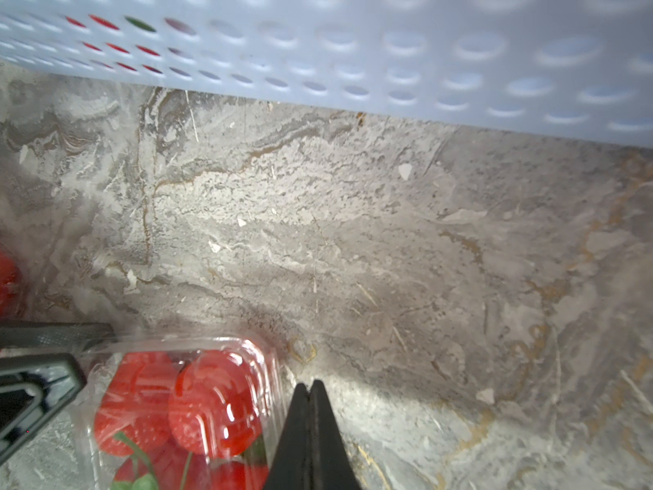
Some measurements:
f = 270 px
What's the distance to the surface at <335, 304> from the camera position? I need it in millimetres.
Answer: about 124 mm
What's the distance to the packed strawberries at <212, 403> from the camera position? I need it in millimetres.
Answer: about 107 mm
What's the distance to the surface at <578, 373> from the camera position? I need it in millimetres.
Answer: about 103 mm
